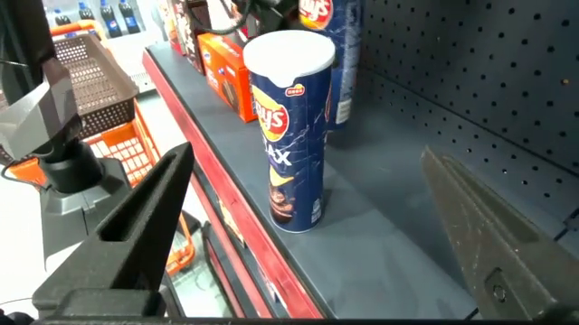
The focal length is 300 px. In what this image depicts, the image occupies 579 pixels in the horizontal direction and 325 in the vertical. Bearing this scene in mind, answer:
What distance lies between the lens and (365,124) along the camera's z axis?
0.48 metres

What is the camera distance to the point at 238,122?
500 mm

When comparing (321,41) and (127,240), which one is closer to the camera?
(127,240)

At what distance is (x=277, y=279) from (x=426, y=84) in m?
0.34

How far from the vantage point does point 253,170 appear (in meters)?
0.42

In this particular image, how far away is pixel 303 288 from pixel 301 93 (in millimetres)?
193

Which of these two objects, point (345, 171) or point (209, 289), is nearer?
point (345, 171)

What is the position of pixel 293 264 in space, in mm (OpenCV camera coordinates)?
(6, 113, 327)

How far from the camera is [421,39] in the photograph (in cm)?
41.1

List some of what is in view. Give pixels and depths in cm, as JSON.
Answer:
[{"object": "orange shopping cart", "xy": [118, 140], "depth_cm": 76.0}, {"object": "held can", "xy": [329, 52], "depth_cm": 21.1}]

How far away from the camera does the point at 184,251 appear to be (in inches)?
48.07

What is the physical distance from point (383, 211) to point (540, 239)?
28.1cm

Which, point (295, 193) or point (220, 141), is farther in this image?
point (220, 141)

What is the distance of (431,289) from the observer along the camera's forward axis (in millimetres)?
283

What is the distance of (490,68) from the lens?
1.142 feet

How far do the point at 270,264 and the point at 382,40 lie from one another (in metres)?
0.38

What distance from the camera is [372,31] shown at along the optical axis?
1.575ft

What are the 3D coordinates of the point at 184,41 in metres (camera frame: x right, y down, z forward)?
(-0.220, -0.254, 0.627)
